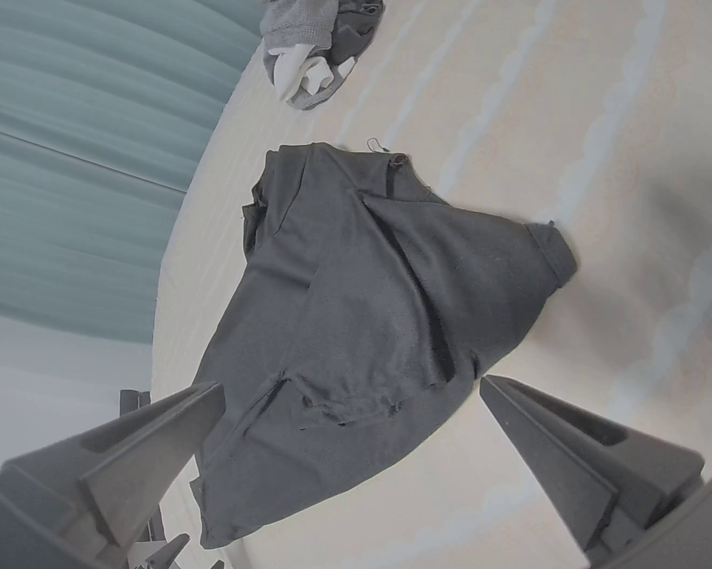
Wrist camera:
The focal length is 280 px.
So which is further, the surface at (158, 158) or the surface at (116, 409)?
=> The more distant is the surface at (116, 409).
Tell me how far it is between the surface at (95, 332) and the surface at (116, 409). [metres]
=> Estimated: 0.668 meters.
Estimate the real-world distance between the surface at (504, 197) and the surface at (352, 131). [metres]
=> About 0.183 meters apart.
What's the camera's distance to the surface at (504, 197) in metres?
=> It's roughly 0.145 meters from the lens.
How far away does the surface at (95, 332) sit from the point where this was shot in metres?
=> I'd estimate 1.828 meters.
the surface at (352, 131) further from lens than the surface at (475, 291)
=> Yes
